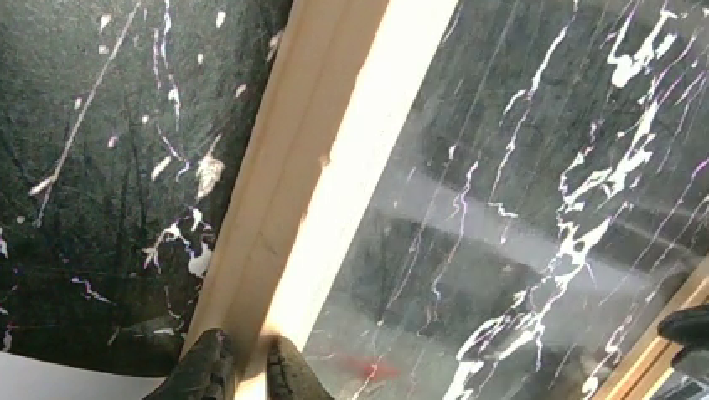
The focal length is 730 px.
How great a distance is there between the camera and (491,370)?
0.302 metres

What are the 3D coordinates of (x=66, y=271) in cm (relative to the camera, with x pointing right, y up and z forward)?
(-5.2, -1.3, 12.5)

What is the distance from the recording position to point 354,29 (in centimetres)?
11.6

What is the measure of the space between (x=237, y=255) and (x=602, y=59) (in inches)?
4.57

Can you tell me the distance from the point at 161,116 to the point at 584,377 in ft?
1.107

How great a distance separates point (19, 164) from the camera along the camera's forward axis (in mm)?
106

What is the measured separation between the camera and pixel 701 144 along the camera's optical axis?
28.7 centimetres

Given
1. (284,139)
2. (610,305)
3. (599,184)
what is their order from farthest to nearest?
(610,305) > (599,184) > (284,139)

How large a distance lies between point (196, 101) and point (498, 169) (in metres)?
0.103

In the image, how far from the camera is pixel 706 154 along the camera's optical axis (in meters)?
0.297

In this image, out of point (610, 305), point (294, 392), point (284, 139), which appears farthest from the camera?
point (610, 305)

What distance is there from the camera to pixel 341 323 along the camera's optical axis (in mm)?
200

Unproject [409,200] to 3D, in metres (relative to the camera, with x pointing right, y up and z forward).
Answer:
(0.013, 0.000, 0.184)

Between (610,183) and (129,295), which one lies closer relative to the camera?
(129,295)

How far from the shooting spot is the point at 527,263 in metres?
0.254

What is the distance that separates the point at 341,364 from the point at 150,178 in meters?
0.109

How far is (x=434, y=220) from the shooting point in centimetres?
19.8

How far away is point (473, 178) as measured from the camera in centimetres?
19.6

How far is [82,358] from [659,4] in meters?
0.169

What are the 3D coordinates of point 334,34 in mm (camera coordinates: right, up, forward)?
(-4, 26, 119)

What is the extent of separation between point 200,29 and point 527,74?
95 millimetres

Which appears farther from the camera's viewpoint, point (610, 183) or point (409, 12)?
point (610, 183)
